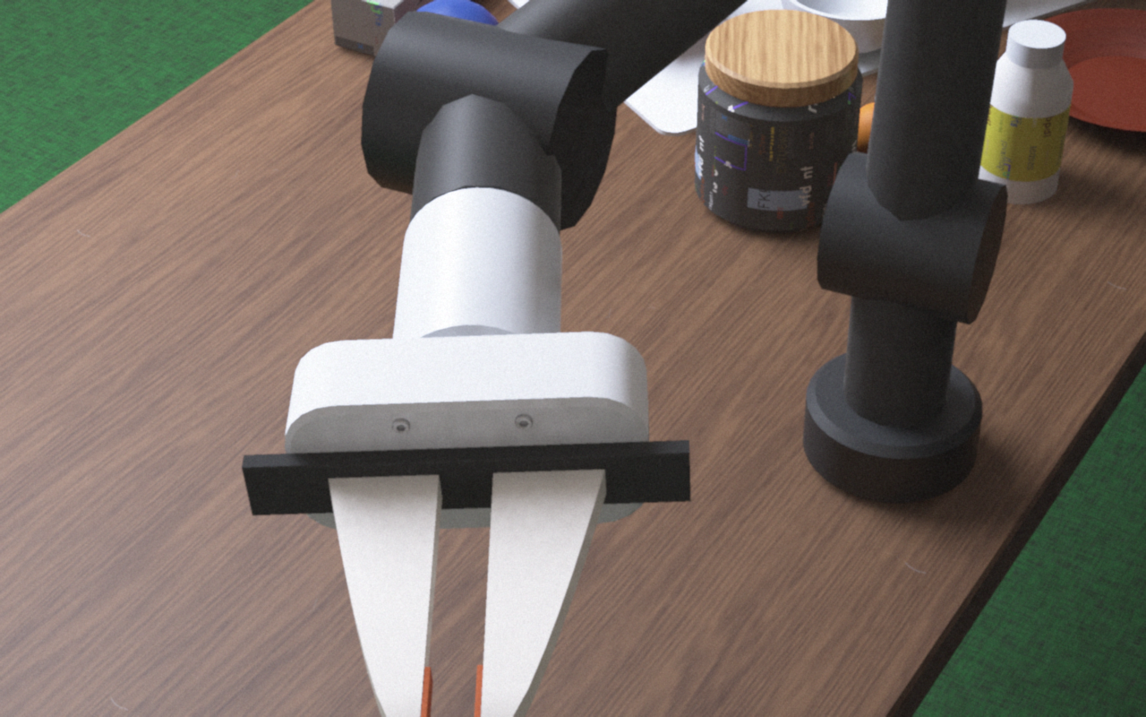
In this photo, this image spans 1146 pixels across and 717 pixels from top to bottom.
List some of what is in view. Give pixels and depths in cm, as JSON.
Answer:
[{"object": "jar", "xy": [775, 118], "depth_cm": 109.5}]

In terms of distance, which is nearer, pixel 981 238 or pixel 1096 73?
pixel 981 238

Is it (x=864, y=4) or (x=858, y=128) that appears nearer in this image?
(x=858, y=128)

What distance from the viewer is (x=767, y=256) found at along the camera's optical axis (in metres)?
1.129

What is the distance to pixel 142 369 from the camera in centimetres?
105.7

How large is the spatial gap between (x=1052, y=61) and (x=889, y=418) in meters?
0.270

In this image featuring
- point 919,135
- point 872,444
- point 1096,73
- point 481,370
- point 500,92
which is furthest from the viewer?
point 1096,73

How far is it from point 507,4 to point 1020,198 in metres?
0.373

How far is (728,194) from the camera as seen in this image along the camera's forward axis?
1.135 meters

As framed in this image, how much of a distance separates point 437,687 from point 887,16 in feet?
1.115

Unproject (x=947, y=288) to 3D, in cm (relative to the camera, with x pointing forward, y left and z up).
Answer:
(89.5, -16.1, 3.0)

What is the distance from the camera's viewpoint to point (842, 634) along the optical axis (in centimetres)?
90.9

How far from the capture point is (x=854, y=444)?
37.69 inches

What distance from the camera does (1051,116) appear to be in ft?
3.714

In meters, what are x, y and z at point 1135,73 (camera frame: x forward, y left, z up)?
(1.267, -0.342, 0.173)

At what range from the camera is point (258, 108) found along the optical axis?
1252 millimetres

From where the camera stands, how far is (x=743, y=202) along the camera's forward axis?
1.132 meters

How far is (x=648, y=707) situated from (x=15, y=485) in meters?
0.328
